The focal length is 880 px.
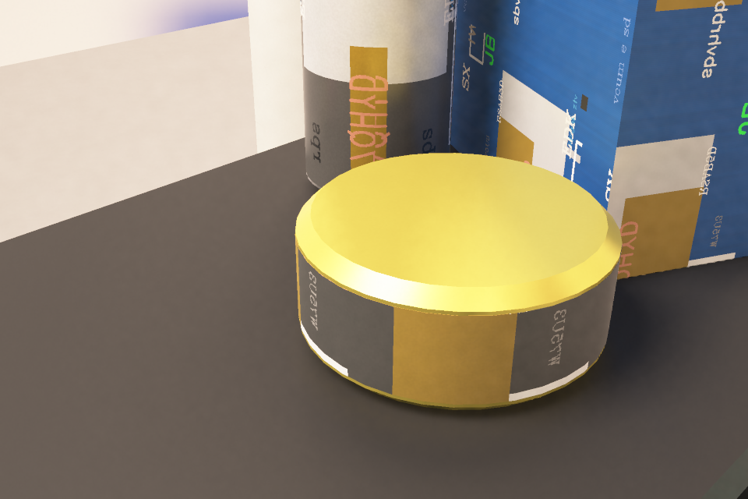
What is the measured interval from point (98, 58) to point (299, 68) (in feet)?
14.781

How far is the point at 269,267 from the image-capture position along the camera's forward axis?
10.79 inches

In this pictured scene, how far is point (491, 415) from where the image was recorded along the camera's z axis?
213 mm

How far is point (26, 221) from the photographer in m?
3.033

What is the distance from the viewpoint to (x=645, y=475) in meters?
0.196

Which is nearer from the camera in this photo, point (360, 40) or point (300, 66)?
point (360, 40)

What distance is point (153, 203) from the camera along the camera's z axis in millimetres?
313

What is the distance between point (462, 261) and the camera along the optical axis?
0.682ft

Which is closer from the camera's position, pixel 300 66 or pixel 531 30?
pixel 531 30

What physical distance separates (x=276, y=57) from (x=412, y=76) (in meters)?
0.219

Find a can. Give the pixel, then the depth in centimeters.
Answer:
(456, 279), 20.1 centimeters

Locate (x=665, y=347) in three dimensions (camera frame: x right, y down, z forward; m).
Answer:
(0.078, 0.026, 0.238)

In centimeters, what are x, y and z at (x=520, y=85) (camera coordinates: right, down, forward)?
(4.9, -5.5, 29.4)

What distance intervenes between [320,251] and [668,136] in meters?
0.106

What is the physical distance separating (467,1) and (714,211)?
119mm

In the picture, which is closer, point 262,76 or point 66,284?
point 66,284

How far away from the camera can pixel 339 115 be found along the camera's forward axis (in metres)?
0.295

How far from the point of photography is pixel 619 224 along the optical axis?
0.847ft
